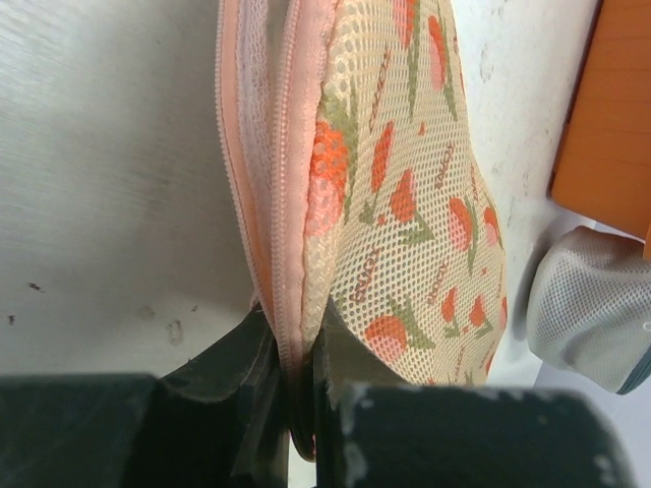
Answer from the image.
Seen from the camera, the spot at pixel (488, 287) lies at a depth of 26.5 cm.
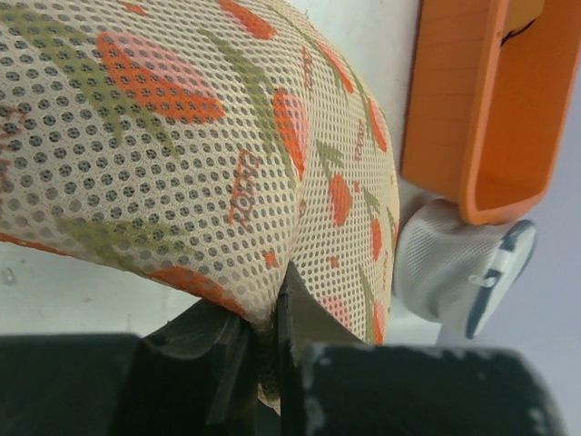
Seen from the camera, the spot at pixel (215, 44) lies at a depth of 10.7 cm.
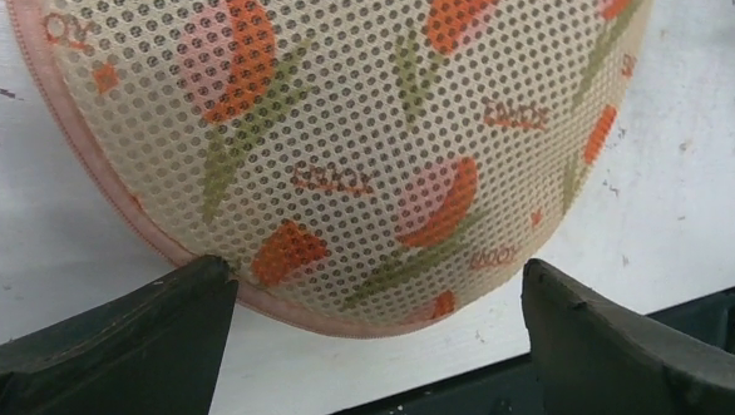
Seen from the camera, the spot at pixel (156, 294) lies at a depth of 11.2 cm.
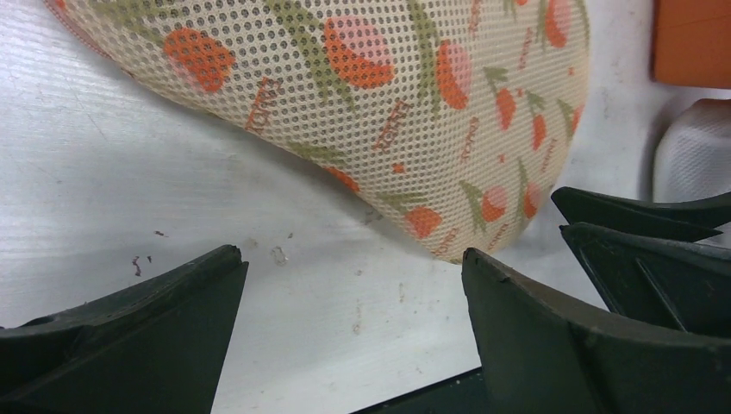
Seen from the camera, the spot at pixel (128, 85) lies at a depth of 14.3 cm.
